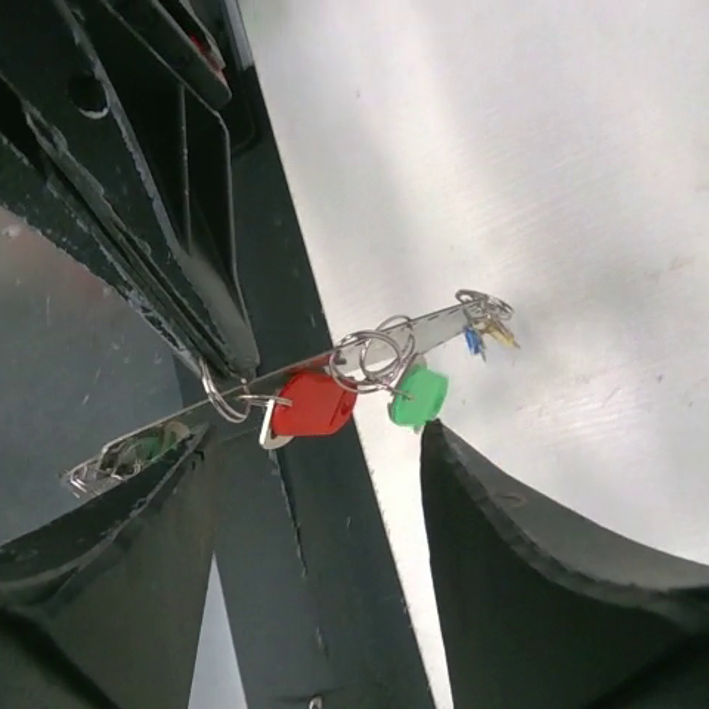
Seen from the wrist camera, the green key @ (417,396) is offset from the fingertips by 32 mm to the right.
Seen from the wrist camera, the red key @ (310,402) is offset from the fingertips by 3 mm to the left.
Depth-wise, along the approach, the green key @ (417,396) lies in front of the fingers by 48 mm.
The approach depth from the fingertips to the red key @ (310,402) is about 35 mm.
